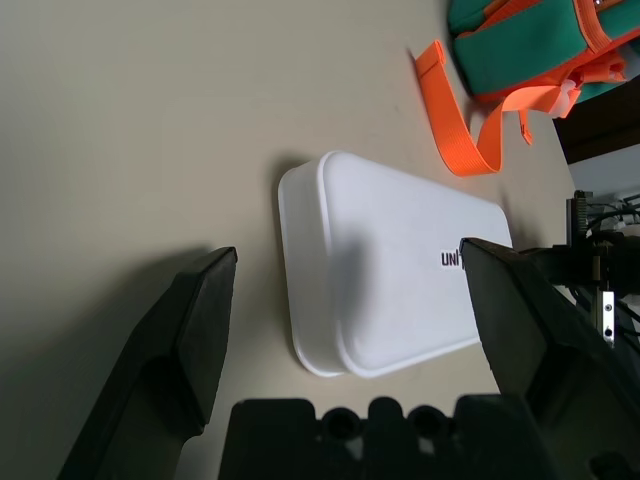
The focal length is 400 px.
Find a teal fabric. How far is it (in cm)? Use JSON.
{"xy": [465, 14], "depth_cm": 37.6}
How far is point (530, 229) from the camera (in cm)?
46.7
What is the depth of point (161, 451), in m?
0.078
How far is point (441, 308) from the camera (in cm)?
19.5
